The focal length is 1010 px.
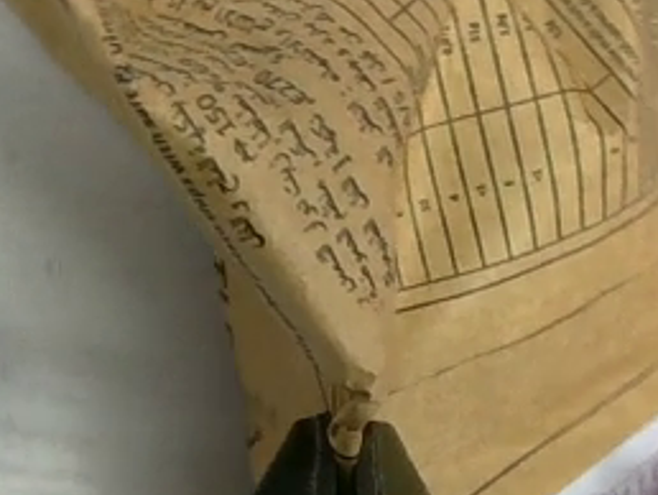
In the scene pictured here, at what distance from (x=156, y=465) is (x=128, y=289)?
0.034 m

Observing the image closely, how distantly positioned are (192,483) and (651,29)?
131mm

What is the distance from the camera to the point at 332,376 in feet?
0.417

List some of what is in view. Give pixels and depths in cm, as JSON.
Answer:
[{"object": "tan-brown packet", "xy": [541, 29], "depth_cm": 18.6}]

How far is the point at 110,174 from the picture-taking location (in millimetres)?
171

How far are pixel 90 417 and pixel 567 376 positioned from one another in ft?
0.311

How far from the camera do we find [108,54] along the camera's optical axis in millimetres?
130

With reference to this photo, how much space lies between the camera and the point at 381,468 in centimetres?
11.7

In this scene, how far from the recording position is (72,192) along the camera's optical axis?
6.63 inches

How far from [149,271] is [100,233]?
0.037 ft

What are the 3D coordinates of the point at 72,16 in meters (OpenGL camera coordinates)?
(-0.033, 0.029, -0.131)

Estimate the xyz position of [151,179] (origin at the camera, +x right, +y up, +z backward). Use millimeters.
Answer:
(-30, 11, -175)

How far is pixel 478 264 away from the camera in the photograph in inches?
7.21

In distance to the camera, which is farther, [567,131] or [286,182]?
[567,131]

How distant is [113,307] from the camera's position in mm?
175

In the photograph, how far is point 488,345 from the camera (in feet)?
0.619

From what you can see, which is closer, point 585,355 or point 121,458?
point 121,458

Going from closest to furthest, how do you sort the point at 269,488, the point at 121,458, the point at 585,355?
the point at 269,488 < the point at 121,458 < the point at 585,355
